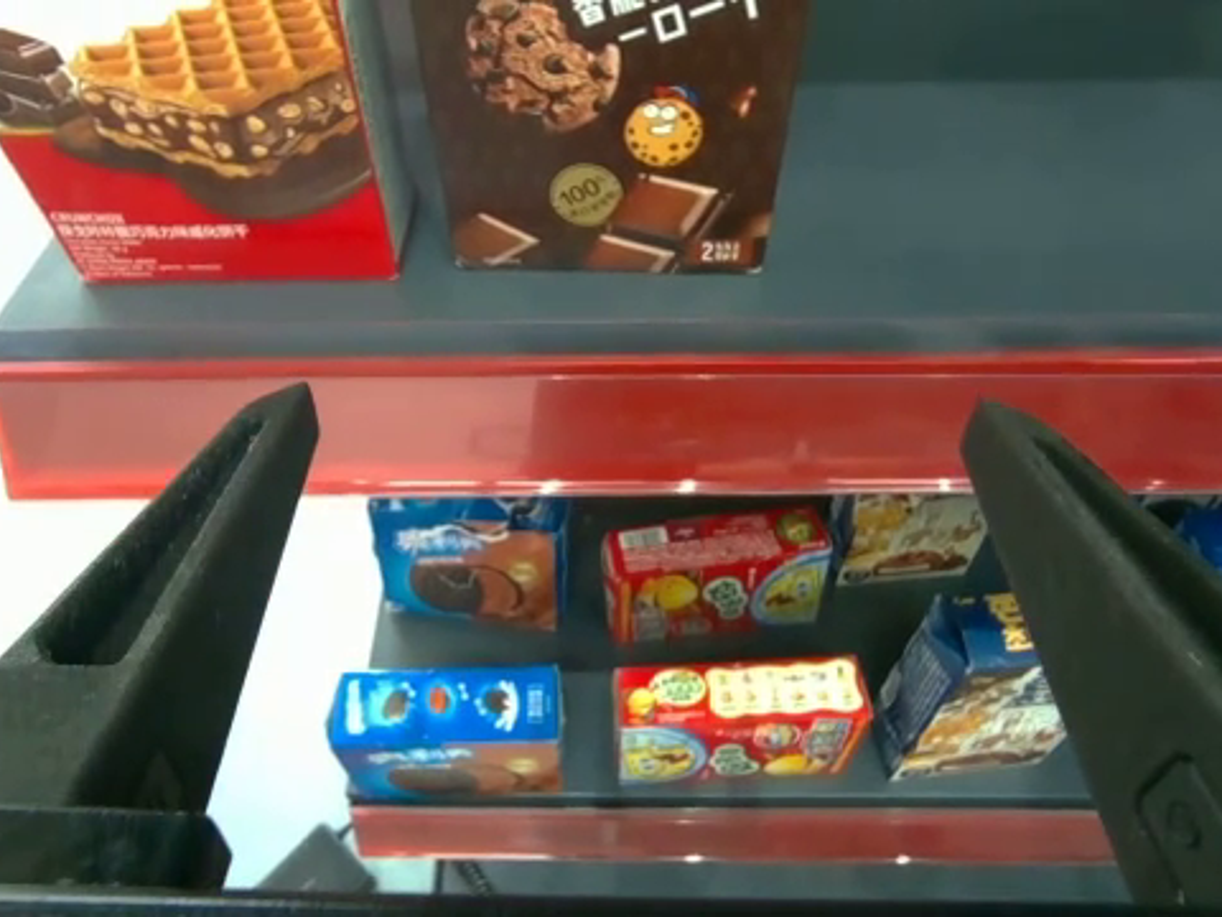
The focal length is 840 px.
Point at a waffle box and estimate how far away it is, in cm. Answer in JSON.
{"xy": [176, 128], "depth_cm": 20.5}
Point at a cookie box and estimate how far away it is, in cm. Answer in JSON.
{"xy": [599, 128], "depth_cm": 20.4}
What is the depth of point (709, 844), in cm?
52.9
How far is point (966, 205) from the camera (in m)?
0.26
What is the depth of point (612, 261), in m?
0.23
